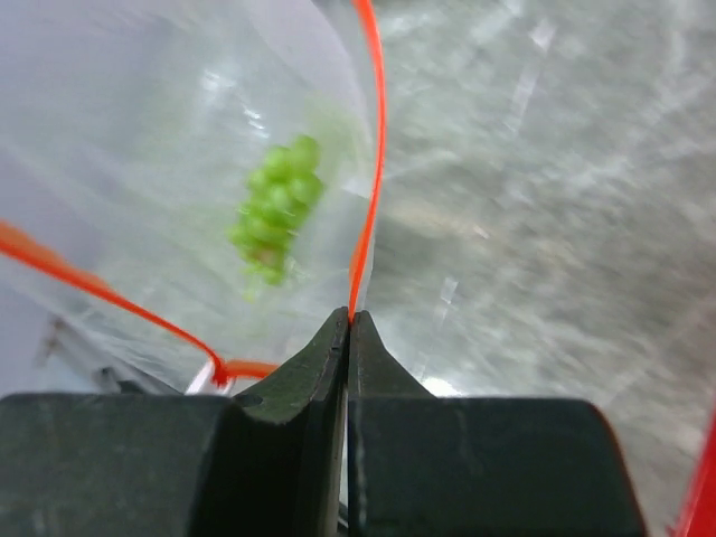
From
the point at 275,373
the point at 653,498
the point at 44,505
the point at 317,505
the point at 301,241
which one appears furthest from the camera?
the point at 301,241

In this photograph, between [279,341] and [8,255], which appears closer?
[279,341]

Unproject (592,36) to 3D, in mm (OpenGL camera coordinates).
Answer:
(168, 172, -324)

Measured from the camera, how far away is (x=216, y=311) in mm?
480

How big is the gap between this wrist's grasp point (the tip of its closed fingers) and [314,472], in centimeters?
9.1

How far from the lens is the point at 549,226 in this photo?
0.32 metres

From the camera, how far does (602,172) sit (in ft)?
1.01

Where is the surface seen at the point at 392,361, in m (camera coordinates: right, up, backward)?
(0.006, -0.021, -0.097)

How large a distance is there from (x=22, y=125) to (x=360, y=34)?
425mm

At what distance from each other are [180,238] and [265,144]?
15.9 centimetres

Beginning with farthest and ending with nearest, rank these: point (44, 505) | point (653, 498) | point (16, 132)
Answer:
1. point (16, 132)
2. point (653, 498)
3. point (44, 505)

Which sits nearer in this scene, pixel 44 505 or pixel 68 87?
pixel 44 505

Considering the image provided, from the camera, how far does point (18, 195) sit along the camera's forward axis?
54.4cm

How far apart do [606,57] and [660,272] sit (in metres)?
0.16

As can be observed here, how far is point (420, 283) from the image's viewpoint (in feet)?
1.20

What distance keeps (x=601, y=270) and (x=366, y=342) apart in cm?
25.1

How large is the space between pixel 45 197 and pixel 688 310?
0.70 metres

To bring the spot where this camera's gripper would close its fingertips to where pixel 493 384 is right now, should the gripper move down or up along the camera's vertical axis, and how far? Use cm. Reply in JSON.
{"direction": "down", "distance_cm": 6.9}

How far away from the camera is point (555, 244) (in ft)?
1.04

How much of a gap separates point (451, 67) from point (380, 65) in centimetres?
6.9

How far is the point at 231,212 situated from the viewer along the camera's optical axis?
0.49 meters

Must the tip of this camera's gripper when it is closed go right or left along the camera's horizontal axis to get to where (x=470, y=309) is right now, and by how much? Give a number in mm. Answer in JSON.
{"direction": "right", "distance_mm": 86}

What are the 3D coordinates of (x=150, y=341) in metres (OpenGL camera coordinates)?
(-0.263, -0.092, -0.531)

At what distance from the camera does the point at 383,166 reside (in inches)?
15.64

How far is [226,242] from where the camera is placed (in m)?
0.49

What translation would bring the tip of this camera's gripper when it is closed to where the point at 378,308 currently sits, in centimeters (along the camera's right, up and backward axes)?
(1.6, -1.8, -23.4)

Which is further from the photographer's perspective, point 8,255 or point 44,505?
point 8,255
